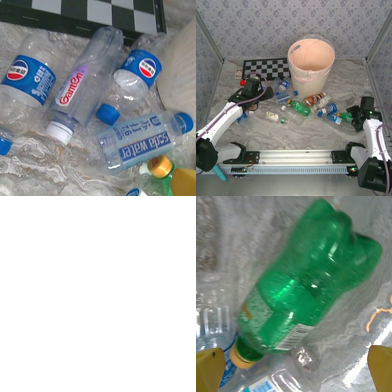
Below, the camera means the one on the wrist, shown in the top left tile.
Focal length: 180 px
Sideways distance, fingertips to the blue-labelled bottle seen at (19, 99), in inches?
Answer:
Left by 2.6 inches
What forward distance along the gripper's pointing direction separates the fingertips from the blue-labelled bottle seen at (19, 99), in inches?
Answer:
4.6 inches
How far is the white-capped bottle seen at (81, 88) from the end effector fingertips, in inches?
Answer:
5.7 inches
